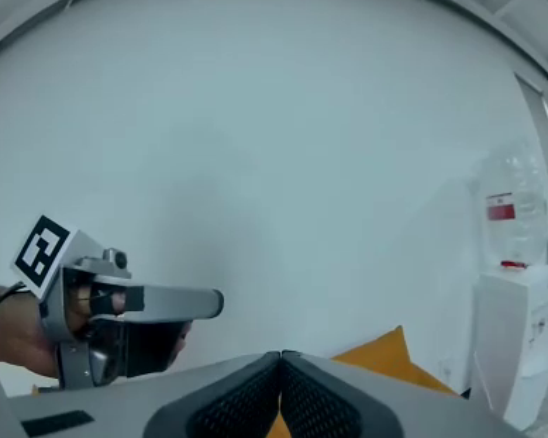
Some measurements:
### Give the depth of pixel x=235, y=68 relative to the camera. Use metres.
Its depth is about 0.759 metres.

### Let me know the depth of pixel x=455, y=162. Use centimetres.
Around 81.4 centimetres.

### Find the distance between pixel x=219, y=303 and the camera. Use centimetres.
Roughly 17.8 centimetres from the viewpoint.

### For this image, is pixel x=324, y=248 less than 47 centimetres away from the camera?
No.

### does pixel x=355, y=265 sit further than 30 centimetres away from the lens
Yes.

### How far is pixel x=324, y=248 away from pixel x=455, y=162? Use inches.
Straight line: 31.5 inches.

